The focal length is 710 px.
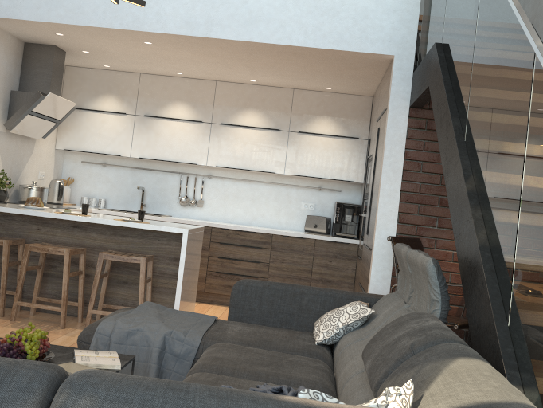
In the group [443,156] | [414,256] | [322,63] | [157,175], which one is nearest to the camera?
[414,256]

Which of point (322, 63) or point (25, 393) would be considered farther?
point (322, 63)

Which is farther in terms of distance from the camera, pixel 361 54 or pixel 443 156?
pixel 361 54

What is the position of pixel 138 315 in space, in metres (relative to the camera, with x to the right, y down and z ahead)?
(-0.73, 0.61, 3.89)

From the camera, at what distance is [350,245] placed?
7368 mm

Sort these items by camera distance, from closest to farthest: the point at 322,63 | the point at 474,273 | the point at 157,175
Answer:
the point at 474,273
the point at 322,63
the point at 157,175

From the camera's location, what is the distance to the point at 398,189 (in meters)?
5.54

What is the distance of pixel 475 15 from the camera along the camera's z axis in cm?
349

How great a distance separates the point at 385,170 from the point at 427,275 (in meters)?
2.63

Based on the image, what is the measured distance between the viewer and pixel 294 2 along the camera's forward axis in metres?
5.60

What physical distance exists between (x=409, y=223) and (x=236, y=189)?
2.92 meters

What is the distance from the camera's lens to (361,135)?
7.63 m

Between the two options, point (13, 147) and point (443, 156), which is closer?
point (443, 156)

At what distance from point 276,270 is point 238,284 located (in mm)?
3114

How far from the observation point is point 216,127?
304 inches

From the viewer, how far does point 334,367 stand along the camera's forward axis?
378cm

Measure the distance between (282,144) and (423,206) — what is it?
2.50m

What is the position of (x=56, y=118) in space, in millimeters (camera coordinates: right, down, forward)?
(-2179, -869, 7107)

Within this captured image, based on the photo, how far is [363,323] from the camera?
12.9ft

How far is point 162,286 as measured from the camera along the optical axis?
5880mm

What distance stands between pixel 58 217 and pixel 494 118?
3.89 metres

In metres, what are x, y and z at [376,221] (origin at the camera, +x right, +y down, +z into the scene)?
(0.82, 0.14, 5.59)

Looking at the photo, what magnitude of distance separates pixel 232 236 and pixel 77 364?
14.8 feet
